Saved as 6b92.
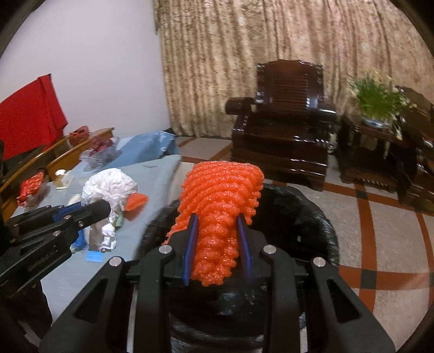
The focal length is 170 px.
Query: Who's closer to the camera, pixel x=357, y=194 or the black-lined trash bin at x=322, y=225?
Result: black-lined trash bin at x=322, y=225
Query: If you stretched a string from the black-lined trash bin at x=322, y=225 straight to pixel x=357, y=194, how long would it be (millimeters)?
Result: 1119
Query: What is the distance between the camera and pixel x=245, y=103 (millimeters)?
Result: 1178
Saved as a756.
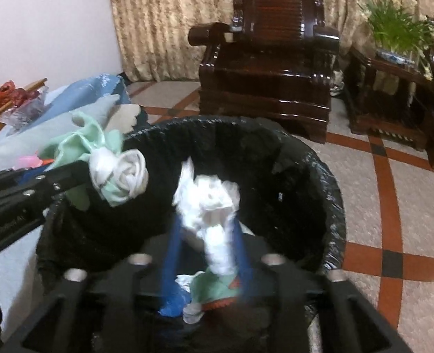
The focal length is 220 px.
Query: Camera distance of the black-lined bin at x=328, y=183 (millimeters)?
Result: 198
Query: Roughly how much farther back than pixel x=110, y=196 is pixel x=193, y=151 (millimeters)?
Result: 196
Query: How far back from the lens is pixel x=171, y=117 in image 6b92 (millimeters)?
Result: 2519
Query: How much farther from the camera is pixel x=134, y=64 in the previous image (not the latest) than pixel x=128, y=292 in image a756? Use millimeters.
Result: 1603
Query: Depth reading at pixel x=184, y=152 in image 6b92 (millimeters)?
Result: 2001
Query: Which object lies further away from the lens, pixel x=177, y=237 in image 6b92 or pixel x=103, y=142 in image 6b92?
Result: pixel x=103, y=142 in image 6b92
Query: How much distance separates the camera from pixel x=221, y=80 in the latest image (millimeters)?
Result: 1115
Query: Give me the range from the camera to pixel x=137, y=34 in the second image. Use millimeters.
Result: 1858
